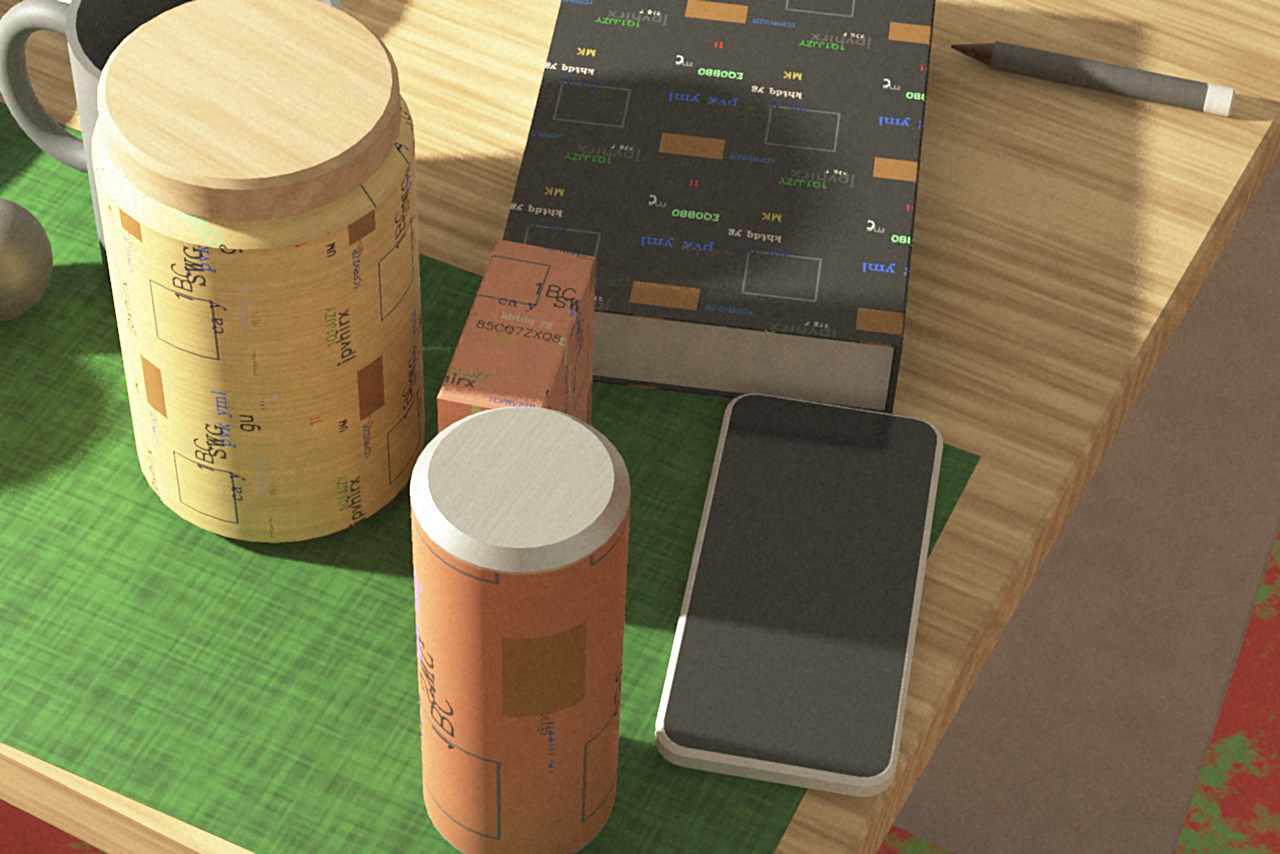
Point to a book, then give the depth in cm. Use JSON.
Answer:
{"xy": [735, 189], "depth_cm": 87.2}

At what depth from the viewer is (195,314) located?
0.733m

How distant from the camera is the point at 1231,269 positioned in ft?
4.566

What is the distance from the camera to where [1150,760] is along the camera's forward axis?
1.686 meters

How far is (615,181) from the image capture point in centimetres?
87.3

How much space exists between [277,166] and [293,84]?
33mm

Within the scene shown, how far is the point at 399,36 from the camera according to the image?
3.177ft

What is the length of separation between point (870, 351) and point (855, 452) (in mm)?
32

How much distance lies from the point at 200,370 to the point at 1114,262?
0.321m

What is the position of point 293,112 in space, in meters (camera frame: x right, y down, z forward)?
(-0.092, -0.083, 0.719)

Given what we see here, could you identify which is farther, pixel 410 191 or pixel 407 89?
pixel 407 89

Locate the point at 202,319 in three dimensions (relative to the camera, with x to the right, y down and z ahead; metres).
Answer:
(-0.118, -0.029, 0.734)

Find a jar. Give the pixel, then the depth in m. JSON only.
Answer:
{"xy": [264, 264], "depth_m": 0.717}

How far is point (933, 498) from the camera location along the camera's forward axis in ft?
2.690

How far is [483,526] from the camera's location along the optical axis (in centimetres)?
64.1

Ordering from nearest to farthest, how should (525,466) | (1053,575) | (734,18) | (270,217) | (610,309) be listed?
(525,466)
(270,217)
(610,309)
(734,18)
(1053,575)

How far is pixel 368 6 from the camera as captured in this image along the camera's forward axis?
979mm

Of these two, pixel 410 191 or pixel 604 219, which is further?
pixel 604 219

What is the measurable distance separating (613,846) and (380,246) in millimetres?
175
